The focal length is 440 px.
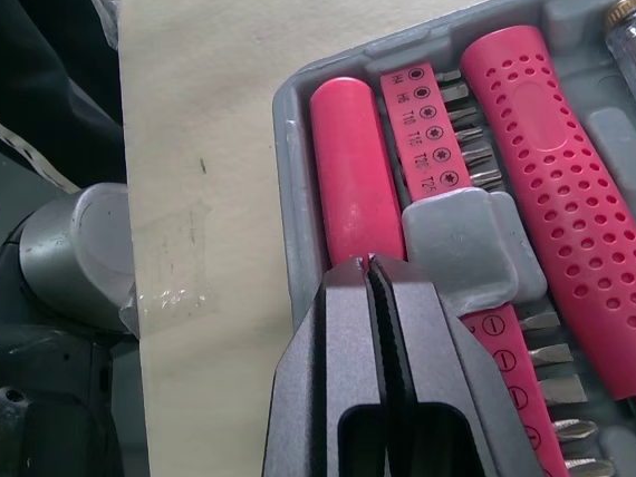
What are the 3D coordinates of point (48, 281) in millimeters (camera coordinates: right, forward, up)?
(-154, 254, -25)

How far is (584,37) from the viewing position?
0.123m

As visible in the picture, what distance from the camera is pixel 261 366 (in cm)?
13.2

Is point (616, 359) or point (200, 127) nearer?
point (616, 359)

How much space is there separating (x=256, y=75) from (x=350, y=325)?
14.1 cm

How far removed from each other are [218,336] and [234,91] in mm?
99

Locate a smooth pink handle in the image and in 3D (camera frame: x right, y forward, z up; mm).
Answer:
[352, 173], at (9, 120, 18)

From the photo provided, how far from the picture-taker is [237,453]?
12.5 cm

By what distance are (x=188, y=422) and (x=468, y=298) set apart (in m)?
0.091

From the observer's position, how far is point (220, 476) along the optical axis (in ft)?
0.409

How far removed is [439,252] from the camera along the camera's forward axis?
10.7cm

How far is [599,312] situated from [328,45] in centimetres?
13.4

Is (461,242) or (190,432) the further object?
(190,432)

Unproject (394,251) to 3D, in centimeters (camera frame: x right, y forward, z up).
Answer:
(1.9, 11.0, -0.3)

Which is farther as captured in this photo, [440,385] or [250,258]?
[250,258]

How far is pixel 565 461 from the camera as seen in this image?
8.7 cm

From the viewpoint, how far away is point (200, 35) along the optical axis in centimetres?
20.1

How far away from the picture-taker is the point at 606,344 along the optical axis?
0.302 feet

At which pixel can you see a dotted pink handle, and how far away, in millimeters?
(558, 184), 105 millimeters
